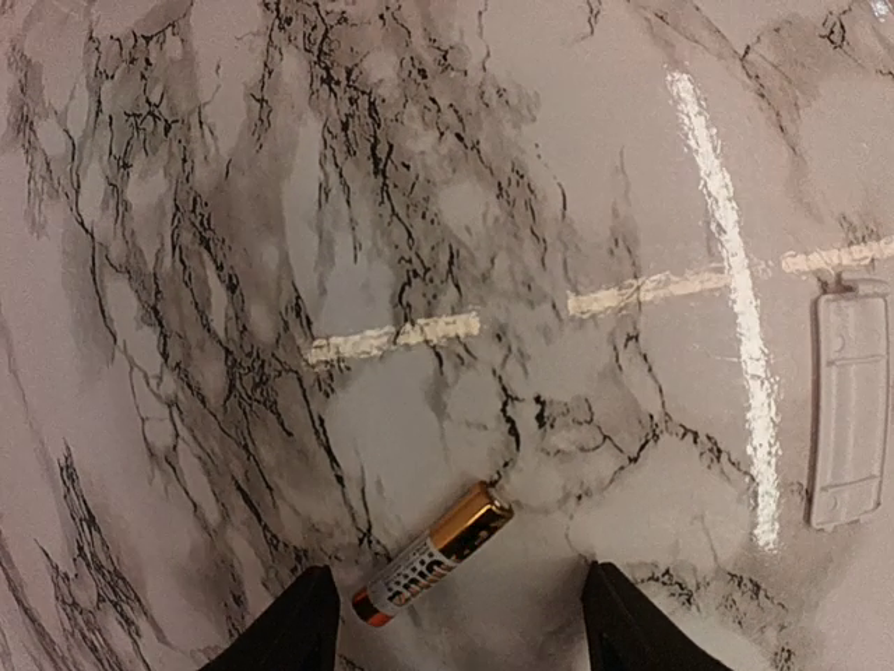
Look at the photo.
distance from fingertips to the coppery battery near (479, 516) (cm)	1.8
